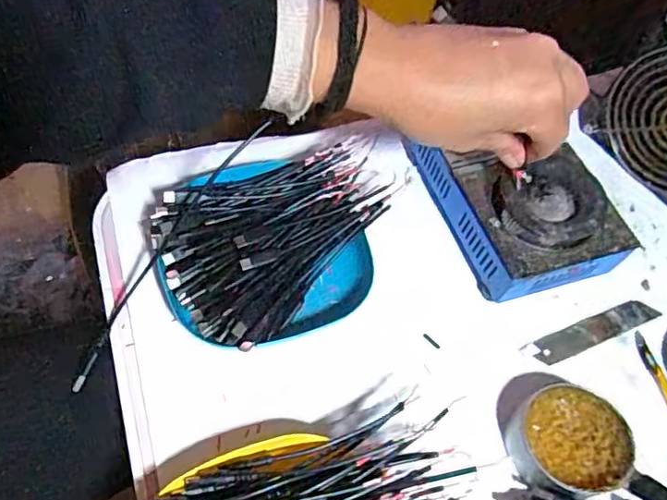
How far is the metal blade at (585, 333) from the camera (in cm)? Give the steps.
Edges: (534, 358), (649, 305)
Physical span ≈ 8.8 cm
Span in the image = √((649 − 534)² + (358 − 305)²) = 127 px
Focal length ≈ 570 px
Distance = focal length × physical span ÷ span in the image = 570 × 8.8 ÷ 127 = 39.5 cm
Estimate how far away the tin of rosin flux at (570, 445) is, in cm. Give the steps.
Edges: (504, 441), (634, 441)
Physical span ≈ 8.0 cm
Span in the image = 634 − 504 = 130 px
Distance = focal length × physical span ÷ span in the image = 570 × 8.0 ÷ 130 = 35.1 cm
